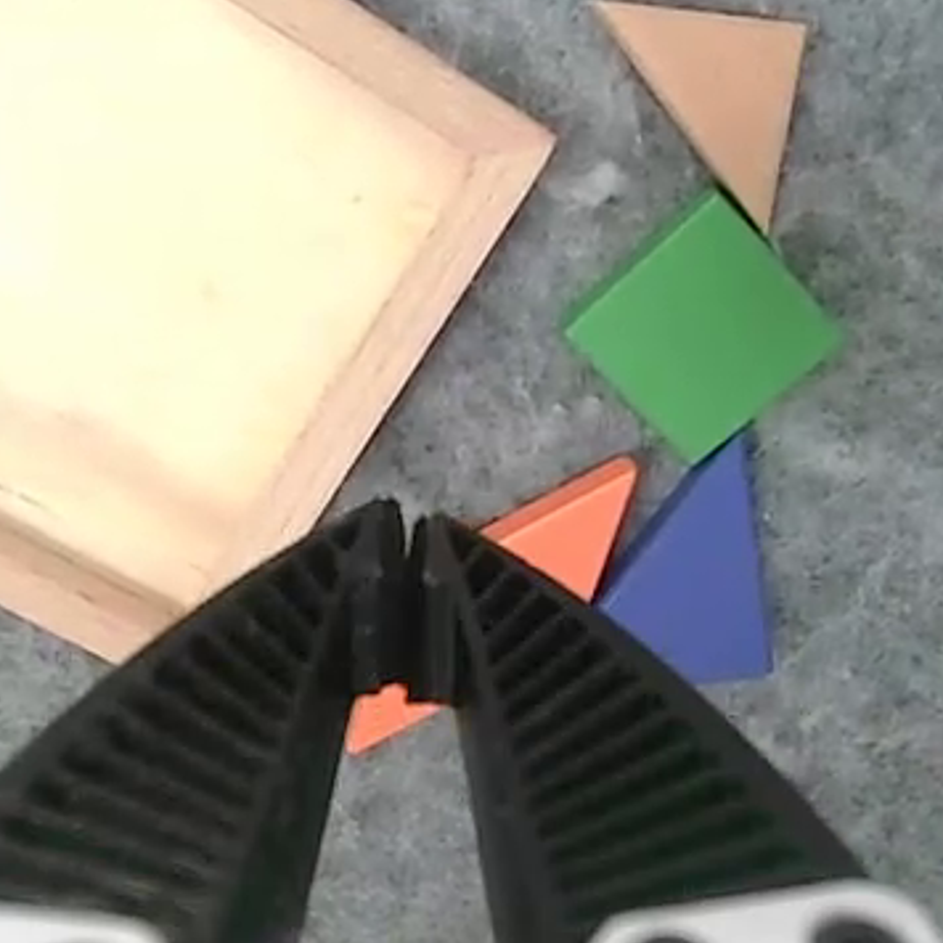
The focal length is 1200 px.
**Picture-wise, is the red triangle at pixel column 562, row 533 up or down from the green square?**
Down

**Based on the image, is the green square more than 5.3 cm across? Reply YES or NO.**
NO

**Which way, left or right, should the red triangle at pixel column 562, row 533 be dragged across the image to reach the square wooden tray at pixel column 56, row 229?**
Left

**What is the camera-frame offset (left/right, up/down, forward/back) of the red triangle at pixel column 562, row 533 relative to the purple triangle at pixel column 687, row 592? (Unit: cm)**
Left by 2.4 cm, up by 1.2 cm, back by 0.5 cm

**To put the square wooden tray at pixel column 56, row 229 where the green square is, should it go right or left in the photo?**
Right

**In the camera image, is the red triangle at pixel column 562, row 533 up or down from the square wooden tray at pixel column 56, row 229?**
Down

